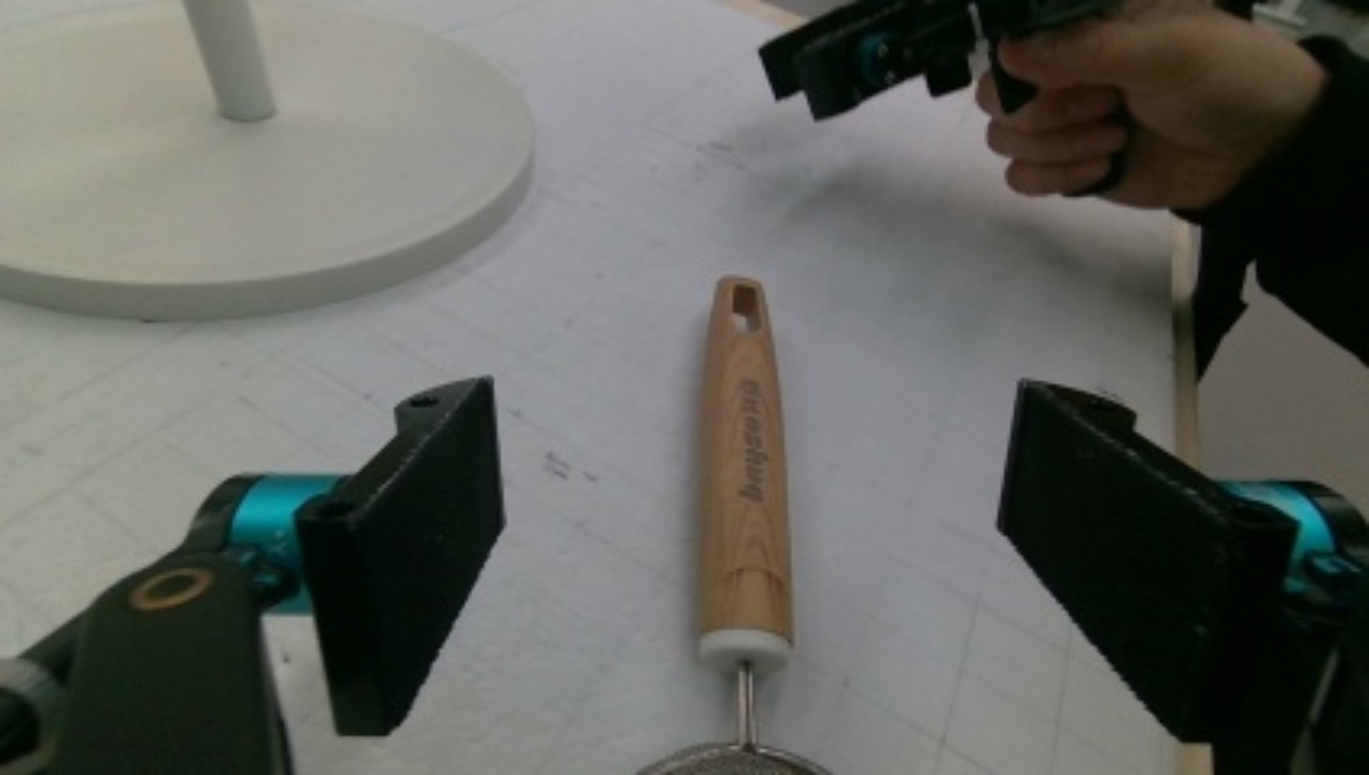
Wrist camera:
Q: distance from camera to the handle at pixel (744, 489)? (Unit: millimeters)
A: about 171 mm
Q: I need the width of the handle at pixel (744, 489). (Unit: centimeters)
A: about 2.0 cm
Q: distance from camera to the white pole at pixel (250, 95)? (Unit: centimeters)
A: about 25.0 cm
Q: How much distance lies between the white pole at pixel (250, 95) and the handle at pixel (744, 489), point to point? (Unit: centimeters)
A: about 22.8 cm
